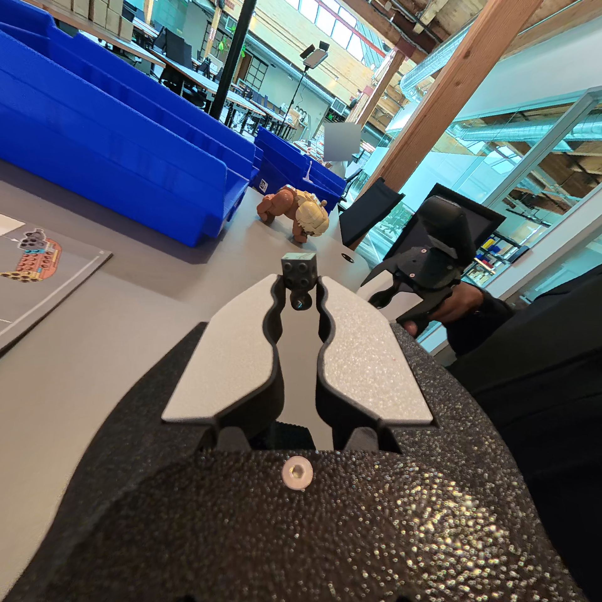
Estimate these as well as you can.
1. Depth reading at the point at x=122, y=165? No need to be exact.
23cm
2. Could you check if the point at x=71, y=434 is closer to the camera than 20cm? (yes/no)
Yes
3. What is the depth value of the point at x=582, y=111? No need to be exact.
217cm
4. Please give distance of the point at x=309, y=269 from the point at x=582, y=111. No need to be exact.
355cm
5. How far into the scene is the point at x=76, y=465, counting from the camera? No need to be exact.
11cm
6. Based on this photo, what's the distance between the point at x=499, y=170 and the point at x=122, y=165? No need to be exact.
470cm
7. Which of the point at x=527, y=251 and the point at x=499, y=170 is at the front, depth-wise?
The point at x=527, y=251
8. Depth to the point at x=309, y=269, please. No need to be exact.
13cm
